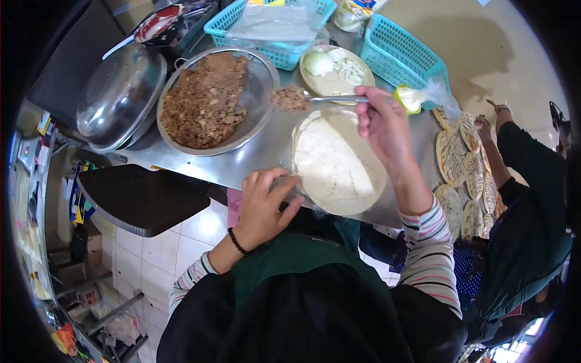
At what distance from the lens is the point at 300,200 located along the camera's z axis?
11.74 inches

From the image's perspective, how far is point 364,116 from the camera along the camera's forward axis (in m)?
0.228

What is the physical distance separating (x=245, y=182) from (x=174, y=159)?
19.2cm

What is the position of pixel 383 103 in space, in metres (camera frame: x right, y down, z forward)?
(0.118, -0.112, 0.205)

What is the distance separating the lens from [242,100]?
29.8cm

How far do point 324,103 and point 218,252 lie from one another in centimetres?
34.1

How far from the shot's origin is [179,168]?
1.096ft

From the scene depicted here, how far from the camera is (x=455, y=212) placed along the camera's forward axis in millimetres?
440

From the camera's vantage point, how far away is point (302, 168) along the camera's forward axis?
310 mm

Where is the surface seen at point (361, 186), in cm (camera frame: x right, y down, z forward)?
(12.4, -0.6, 32.4)

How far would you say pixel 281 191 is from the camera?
27.2 cm

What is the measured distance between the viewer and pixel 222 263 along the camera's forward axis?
274mm

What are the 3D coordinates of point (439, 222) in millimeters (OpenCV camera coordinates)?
(249, 57, 244)

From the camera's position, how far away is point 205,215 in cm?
98.5

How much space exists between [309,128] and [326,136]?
0.035 metres
